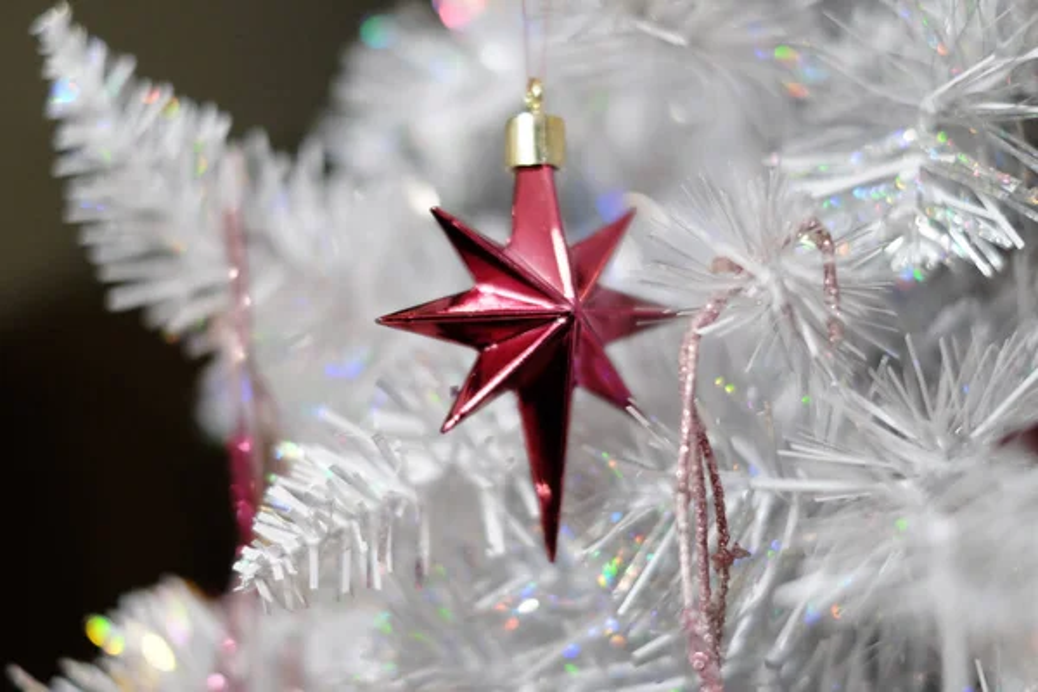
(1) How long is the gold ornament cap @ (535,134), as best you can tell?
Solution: 1.7 centimetres
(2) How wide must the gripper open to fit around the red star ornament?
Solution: 5.4 centimetres
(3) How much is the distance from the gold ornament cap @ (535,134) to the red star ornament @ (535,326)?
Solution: 4.1 centimetres
